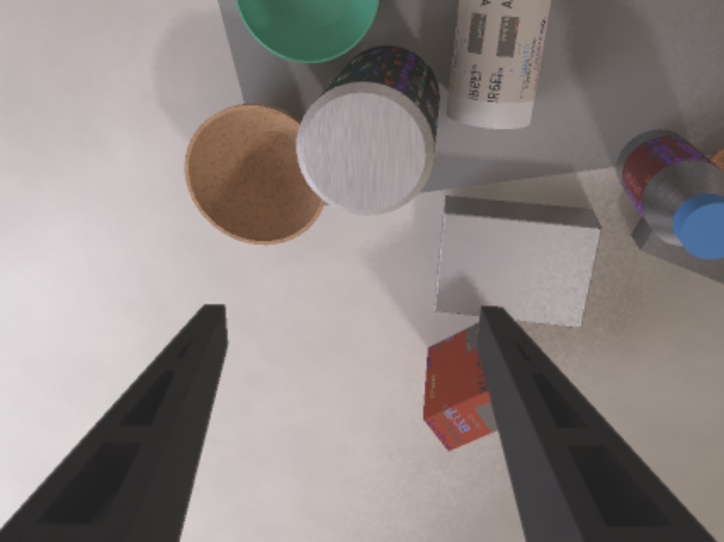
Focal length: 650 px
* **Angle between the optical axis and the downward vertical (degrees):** 29°
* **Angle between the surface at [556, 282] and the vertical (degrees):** 90°
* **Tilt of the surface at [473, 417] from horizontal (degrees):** 0°
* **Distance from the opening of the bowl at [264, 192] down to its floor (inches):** 1.8 inches
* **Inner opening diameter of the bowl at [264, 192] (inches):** 3.4 inches
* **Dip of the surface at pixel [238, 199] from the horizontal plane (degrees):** 56°
